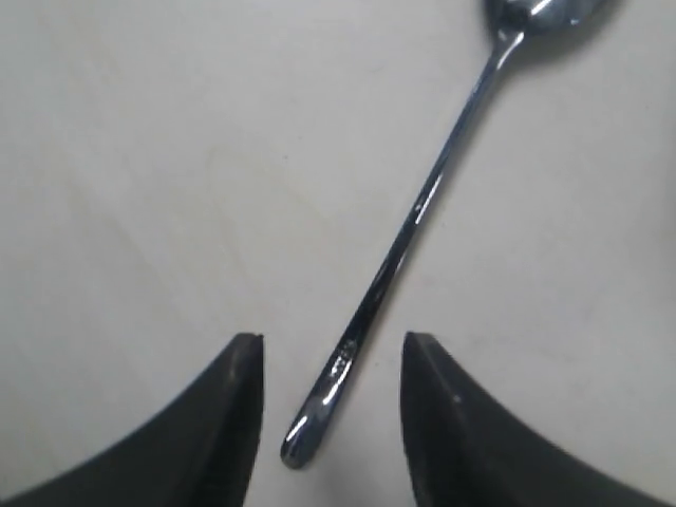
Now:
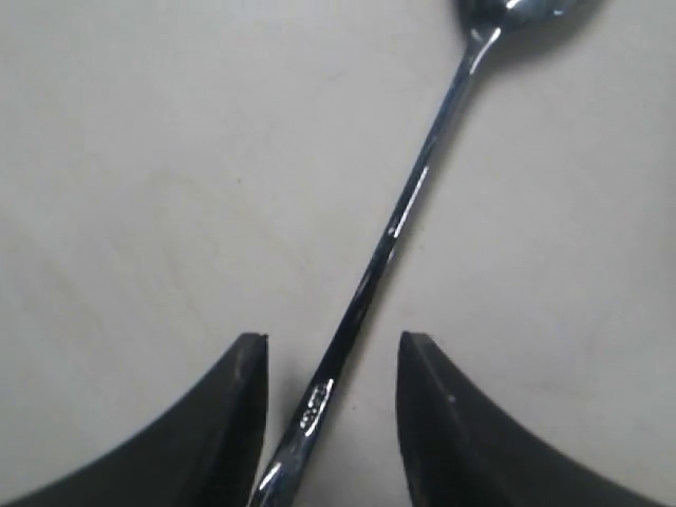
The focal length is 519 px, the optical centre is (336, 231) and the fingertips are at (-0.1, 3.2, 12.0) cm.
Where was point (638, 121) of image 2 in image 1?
[640, 121]
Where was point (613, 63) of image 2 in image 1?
[620, 68]
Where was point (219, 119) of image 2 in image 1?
[270, 100]
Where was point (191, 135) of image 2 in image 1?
[245, 113]
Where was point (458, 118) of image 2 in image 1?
[482, 111]
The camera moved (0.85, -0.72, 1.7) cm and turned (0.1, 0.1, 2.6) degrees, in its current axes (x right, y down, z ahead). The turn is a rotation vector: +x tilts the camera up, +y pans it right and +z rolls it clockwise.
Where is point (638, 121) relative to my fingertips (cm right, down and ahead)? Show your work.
Match in image 1: (640, 121)
Lens distortion: small
Corrected for the turn = (640, 121) rotated by (-0.1, -0.1, -2.6) degrees = (633, 108)
Shift in y = 108 - 121 = -13 px
Pixels from centre = 108 - 231 = -123 px
Depth = (focal length × move down - pixels from centre × move ahead) / shift = (519 × (-0.72) - (-123) × 1.7) / (-13) = (-373.68 - (-209.1)) / (-13) = -164.58 / (-13) = 12.7 cm
Right of the camera = (x - centre x) × depth / focal length = (638 - 336) × 12.7 / 519 = 7.4 cm
Down from the camera = (y - centre y) × depth / focal length = (121 - 231) × 12.7 / 519 = -2.7 cm
Offset = (right, down, depth) - fingertips = (7.4, -2.7, 12.7) - (-0.1, 3.2, 12.0) = (7.5, -5.9, 0.7) cm
Is that point where the fingertips would close? no
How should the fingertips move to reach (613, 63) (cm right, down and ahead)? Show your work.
Match in image 1: (620, 68)
Lens distortion: small
Corrected for the turn = (620, 68) rotated by (-0.1, -0.1, -2.6) degrees = (611, 56)
Shift in y = 56 - 63 = -7 px, too small to triangulate
Depth ≈ 12.2 cm
Right of the camera = (x - centre x) × depth / focal length = (613 - 336) × 12.2 / 519 = 6.5 cm
Down from the camera = (y - centre y) × depth / focal length = (63 - 231) × 12.2 / 519 = -3.9 cm
Offset = (right, down, depth) - fingertips = (6.5, -3.9, 12.2) - (-0.1, 3.2, 12.0) = (6.6, -7.1, 0.2) cm
Is that point where the fingertips would close? no
